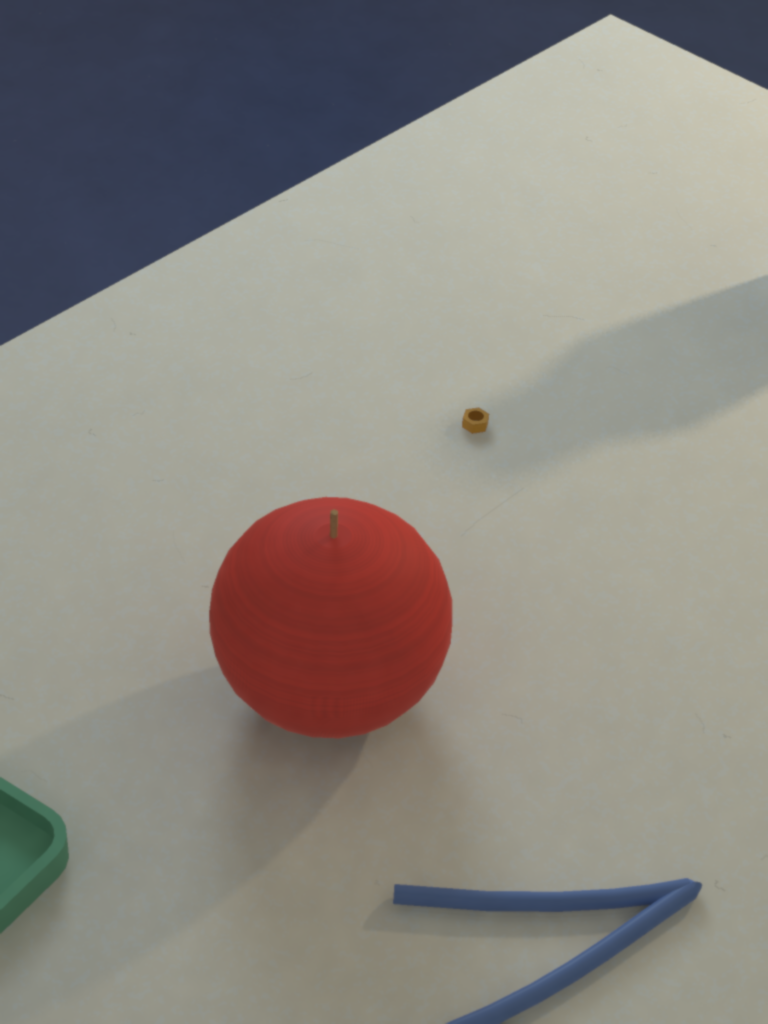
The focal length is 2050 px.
Q1. Judging from the image, how far is the nut near (476, 424) from pixel (475, 895)? Measure in m.
A1. about 0.227 m

Q2. How far is the nut near (476, 424) from me, looking through this camera? Measure in m.
A2. about 0.804 m

Q3. Would pixel (106, 457) be more than 2 m from the camera in this shot? (Y/N)
A3. N

Q4. From the viewpoint of this shot, is pixel (294, 618) under 1 m away? (Y/N)
A4. Y

